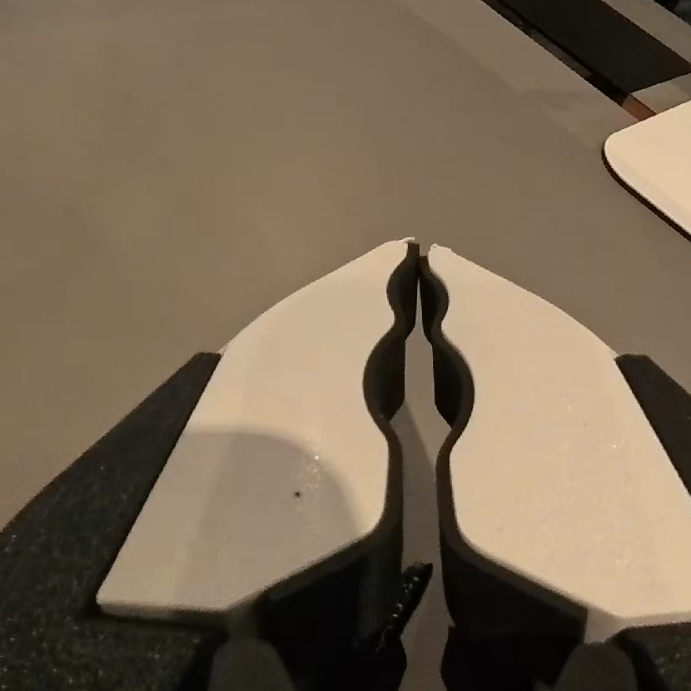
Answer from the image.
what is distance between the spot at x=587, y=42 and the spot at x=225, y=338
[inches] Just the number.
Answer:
12.9
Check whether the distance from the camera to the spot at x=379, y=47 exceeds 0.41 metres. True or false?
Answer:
False.
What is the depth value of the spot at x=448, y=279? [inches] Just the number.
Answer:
4.4
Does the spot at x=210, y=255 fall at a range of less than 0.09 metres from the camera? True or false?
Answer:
False.
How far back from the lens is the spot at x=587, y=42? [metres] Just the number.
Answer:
0.391
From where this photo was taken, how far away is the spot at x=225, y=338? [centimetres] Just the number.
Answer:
19.9
